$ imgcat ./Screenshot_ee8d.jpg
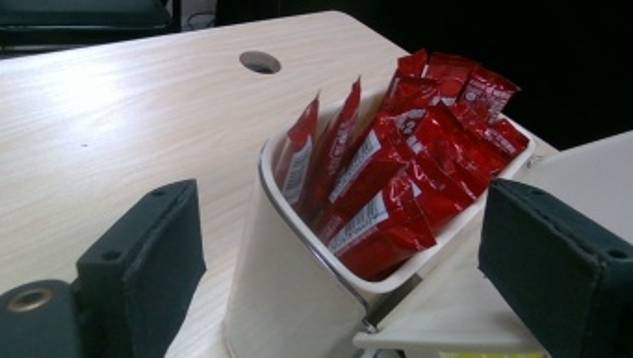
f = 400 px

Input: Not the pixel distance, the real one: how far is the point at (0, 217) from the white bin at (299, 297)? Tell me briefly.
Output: About 0.215 metres, straight-line.
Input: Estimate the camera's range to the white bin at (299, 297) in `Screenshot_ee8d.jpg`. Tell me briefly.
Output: Close to 0.144 metres.
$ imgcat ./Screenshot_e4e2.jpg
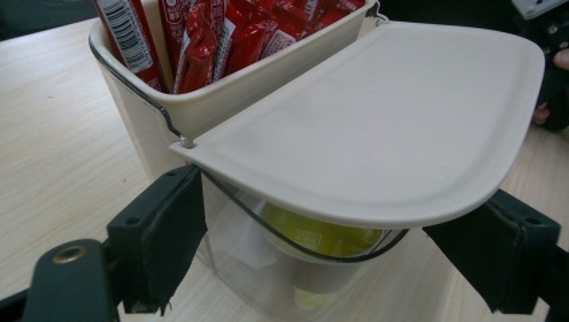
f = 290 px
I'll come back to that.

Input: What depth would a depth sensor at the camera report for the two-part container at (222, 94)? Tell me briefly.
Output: Somewhere near 0.107 metres.
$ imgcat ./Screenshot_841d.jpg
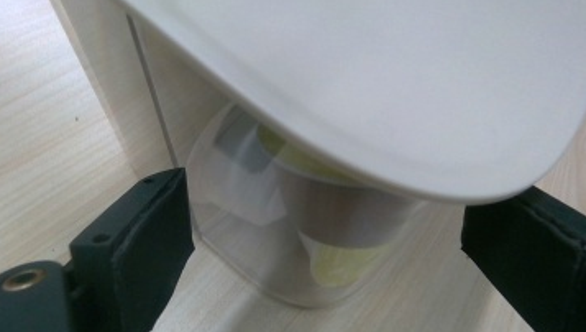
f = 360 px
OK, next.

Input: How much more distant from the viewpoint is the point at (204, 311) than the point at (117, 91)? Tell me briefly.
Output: Estimated 0.035 metres.
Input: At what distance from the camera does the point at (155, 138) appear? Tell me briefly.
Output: It's 0.119 metres away.
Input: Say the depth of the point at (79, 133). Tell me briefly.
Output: The camera is 0.199 metres from the point at (79, 133).
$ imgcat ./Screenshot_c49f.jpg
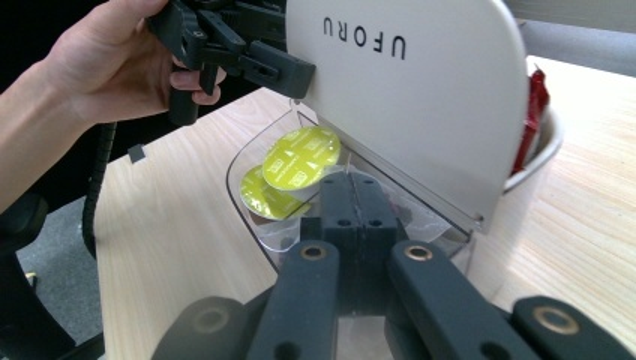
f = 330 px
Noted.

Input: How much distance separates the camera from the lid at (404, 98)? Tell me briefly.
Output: 0.140 metres from the camera.
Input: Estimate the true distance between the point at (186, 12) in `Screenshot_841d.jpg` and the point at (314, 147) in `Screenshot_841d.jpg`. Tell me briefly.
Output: About 0.039 metres apart.
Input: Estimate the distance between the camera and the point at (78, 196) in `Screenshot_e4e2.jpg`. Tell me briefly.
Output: It's roughly 0.218 metres from the lens.
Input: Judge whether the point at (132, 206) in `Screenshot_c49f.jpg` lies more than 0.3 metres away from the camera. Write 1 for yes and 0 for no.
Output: 1
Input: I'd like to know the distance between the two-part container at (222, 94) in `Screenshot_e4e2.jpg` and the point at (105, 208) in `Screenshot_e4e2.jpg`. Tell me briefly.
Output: Roughly 0.165 metres.
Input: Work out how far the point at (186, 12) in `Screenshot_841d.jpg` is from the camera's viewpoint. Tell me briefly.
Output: Maybe 0.073 metres.
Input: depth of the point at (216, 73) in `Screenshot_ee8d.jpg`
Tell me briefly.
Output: Close to 0.423 metres.
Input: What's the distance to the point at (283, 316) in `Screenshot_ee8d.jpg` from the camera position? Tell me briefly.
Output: The point at (283, 316) in `Screenshot_ee8d.jpg` sits about 0.159 metres away.
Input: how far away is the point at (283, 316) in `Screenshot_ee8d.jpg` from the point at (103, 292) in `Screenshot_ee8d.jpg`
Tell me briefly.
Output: Estimated: 0.105 metres.
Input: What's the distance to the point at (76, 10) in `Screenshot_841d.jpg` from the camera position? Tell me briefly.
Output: Its depth is about 0.101 metres.
